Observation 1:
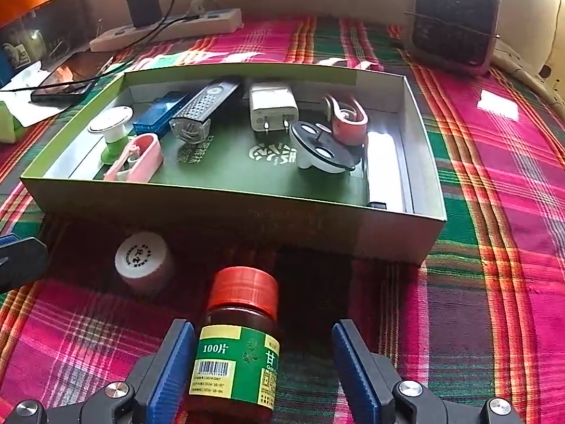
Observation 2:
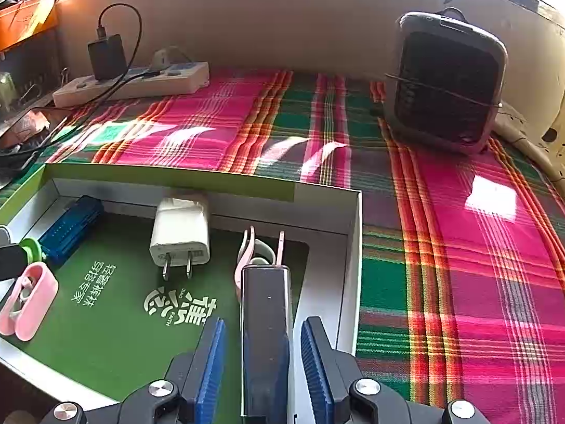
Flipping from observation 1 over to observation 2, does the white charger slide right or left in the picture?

Left.

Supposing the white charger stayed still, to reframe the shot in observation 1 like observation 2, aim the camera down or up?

Up.

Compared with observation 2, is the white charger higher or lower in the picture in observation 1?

Higher.

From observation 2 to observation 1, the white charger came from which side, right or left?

Left.

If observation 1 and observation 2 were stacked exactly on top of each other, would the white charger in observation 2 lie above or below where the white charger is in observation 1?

Below.

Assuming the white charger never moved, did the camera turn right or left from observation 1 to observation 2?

Right.

